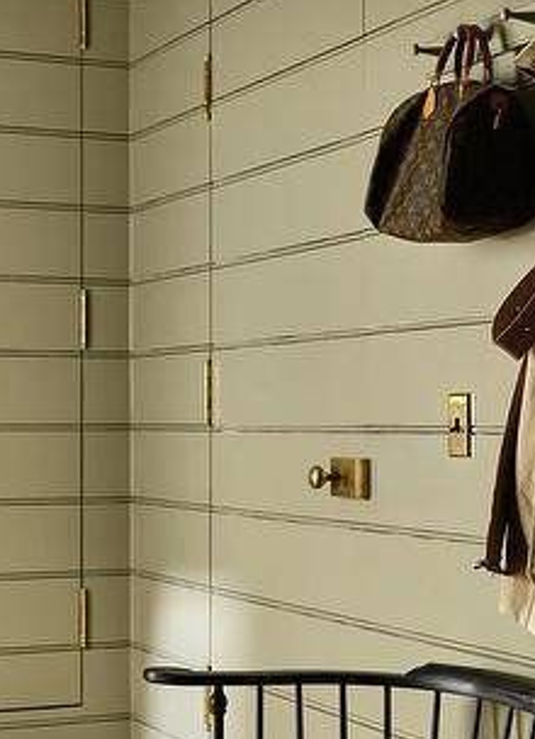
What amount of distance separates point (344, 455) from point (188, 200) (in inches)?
43.9

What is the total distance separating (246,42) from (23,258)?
41.0 inches

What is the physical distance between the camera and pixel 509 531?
280 cm

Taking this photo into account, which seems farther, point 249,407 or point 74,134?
point 74,134

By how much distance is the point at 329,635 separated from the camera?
3788mm

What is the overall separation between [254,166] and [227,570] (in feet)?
3.28

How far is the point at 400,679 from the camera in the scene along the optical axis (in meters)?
3.16

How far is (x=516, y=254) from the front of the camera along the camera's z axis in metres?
3.09

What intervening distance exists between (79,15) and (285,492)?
171 centimetres

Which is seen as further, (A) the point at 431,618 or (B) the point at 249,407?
(B) the point at 249,407

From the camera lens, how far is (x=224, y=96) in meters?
4.34

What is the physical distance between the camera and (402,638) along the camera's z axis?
11.4 ft

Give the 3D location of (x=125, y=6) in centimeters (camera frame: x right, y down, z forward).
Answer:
(-41, -105, 503)

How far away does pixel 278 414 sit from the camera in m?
4.04

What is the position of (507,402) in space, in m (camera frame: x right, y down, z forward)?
(0.43, 0.06, 3.11)

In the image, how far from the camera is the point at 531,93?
304 cm

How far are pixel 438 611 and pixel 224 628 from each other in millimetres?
1081

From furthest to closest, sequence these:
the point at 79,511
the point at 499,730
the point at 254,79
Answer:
the point at 79,511 → the point at 254,79 → the point at 499,730

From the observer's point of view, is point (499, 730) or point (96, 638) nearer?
point (499, 730)

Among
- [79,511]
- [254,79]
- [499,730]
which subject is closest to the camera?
[499,730]

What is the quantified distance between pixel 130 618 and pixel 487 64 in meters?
2.36

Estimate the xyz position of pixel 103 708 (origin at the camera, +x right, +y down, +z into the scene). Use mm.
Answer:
(-468, 967, 4917)

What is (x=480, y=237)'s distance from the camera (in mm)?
3059
